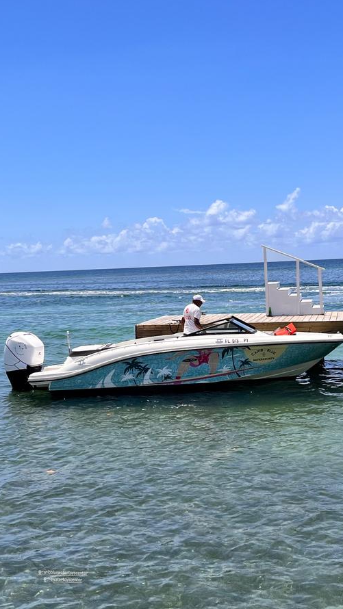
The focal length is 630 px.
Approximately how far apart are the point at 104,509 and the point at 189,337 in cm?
603

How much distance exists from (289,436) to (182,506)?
3003 millimetres

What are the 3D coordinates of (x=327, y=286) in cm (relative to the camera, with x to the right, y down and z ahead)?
(1643, -190, 6682)

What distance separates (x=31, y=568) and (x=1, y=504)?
162 cm

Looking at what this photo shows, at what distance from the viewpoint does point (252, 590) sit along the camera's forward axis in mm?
5273

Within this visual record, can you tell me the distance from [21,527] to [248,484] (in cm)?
264

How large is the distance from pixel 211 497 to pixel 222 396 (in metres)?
5.28

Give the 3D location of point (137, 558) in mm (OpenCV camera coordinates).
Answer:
(-311, 2352, 5890)

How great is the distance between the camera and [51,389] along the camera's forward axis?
1289 cm

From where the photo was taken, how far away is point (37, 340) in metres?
13.7

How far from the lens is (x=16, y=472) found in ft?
27.6

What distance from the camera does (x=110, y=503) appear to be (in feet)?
23.5

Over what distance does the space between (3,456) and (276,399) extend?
17.4 ft

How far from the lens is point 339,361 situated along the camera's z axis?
16.9 meters

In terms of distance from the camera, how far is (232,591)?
5.27m

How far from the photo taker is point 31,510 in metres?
7.10

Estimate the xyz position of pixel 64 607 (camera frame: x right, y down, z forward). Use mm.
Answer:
(-874, 2469, 5167)

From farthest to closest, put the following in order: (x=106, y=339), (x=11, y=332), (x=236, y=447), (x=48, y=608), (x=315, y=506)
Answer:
(x=11, y=332) > (x=106, y=339) > (x=236, y=447) > (x=315, y=506) > (x=48, y=608)

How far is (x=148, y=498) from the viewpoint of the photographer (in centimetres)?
725

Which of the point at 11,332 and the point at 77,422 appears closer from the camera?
the point at 77,422

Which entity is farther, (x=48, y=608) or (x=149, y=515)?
(x=149, y=515)

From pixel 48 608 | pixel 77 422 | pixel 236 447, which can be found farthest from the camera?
pixel 77 422
